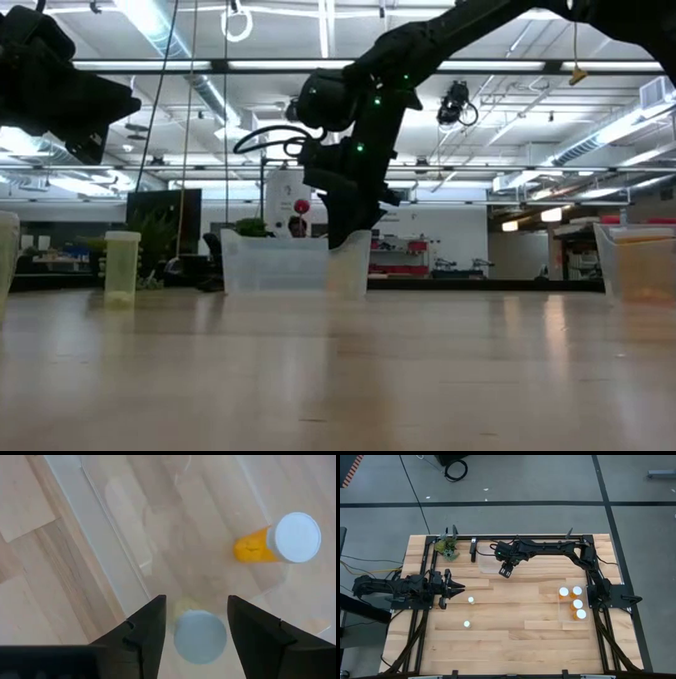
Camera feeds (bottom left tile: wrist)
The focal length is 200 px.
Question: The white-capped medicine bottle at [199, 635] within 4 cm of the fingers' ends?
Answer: yep

